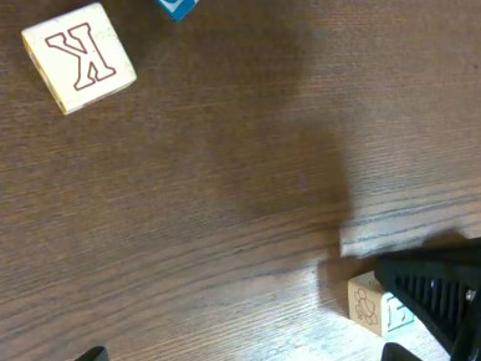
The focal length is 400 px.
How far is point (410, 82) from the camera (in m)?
0.264
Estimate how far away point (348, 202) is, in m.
0.256
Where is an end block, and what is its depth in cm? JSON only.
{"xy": [372, 303], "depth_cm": 24.5}
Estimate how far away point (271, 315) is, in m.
0.243
